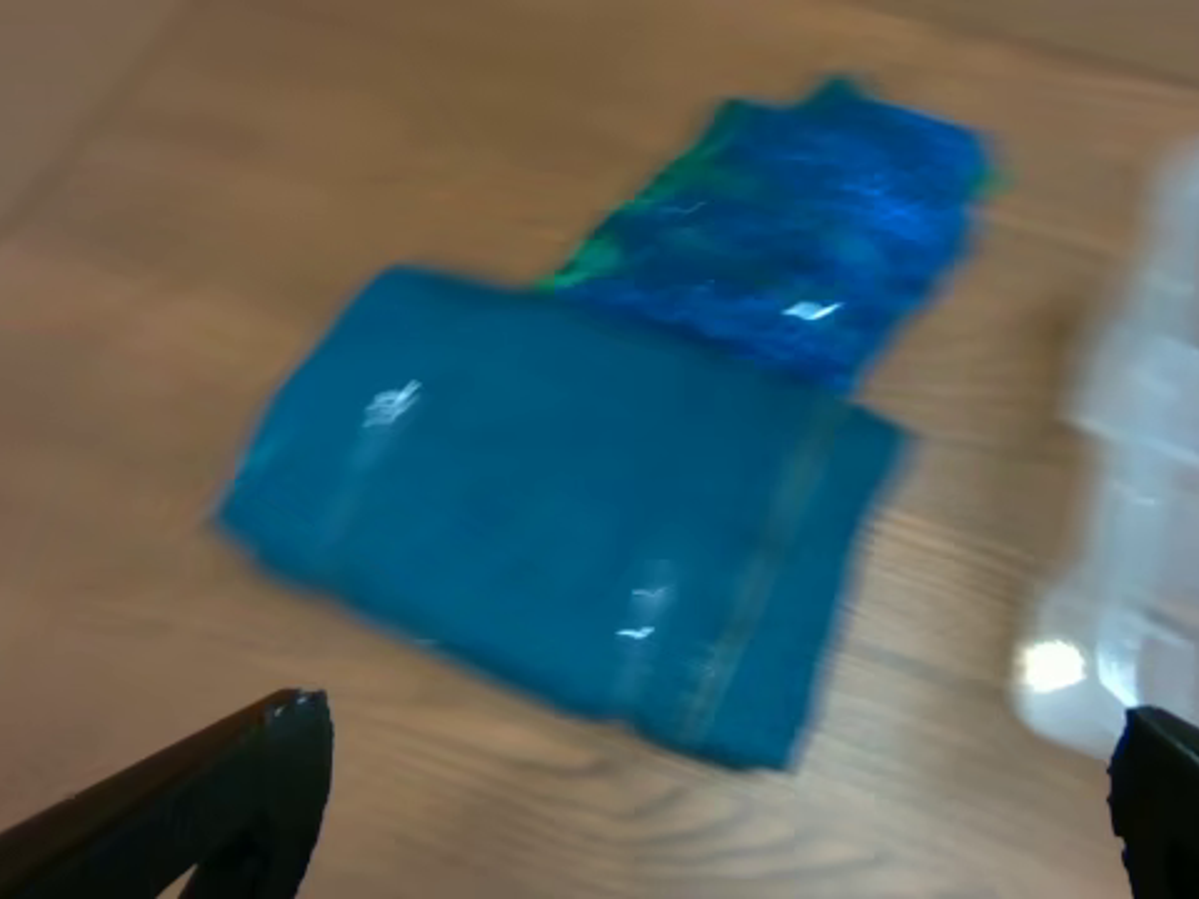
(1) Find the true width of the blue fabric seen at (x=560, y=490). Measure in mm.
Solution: Around 182 mm.
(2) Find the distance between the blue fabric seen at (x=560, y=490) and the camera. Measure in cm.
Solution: Around 37.2 cm.
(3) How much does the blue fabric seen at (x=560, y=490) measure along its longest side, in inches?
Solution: Around 11.3 in.
